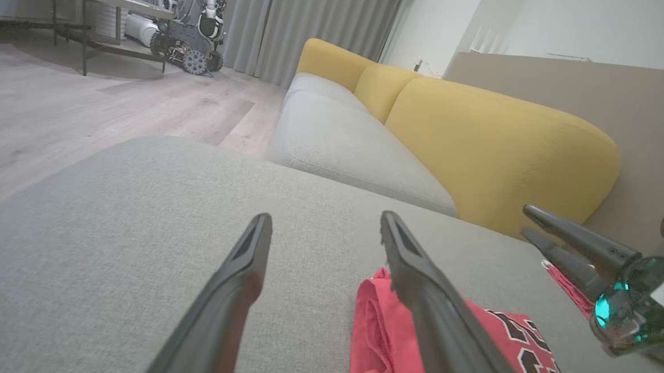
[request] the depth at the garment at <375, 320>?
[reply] 23 cm.
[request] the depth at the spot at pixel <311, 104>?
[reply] 122 cm.
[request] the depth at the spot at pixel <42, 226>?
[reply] 23 cm.
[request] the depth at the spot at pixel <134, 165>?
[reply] 36 cm.
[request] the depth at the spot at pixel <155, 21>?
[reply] 262 cm.
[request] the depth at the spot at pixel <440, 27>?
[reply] 214 cm.
